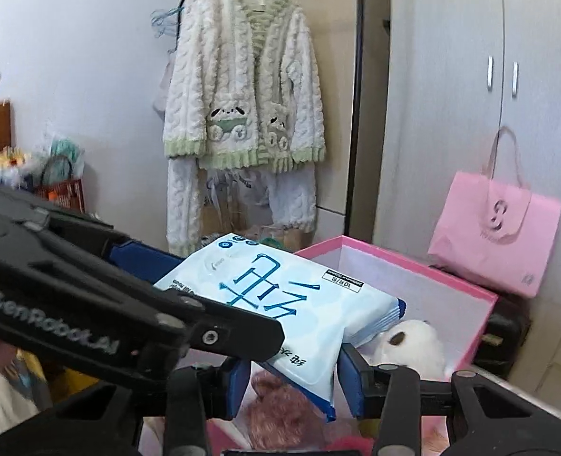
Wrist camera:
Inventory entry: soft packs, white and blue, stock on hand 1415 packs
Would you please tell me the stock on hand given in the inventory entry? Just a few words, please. 1415 packs
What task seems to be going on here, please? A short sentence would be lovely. A gripper seems to be moving a soft white and blue pack into or out of a box.
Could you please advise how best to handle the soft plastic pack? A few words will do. Grip gently, without squeezing hard.
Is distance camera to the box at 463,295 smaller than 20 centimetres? Nope.
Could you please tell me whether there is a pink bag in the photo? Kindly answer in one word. Yes
